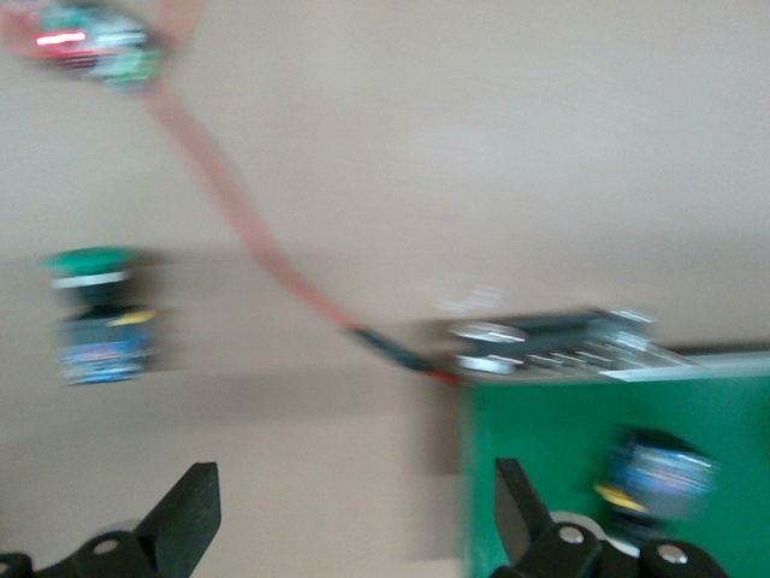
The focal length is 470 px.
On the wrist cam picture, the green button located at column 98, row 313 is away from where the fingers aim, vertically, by 42 millimeters up.
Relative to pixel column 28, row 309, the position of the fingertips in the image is lower.
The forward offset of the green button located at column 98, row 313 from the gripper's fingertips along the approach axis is 109 millimeters.
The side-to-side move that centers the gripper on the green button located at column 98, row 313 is 159 millimeters left.
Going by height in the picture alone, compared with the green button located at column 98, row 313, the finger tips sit lower.
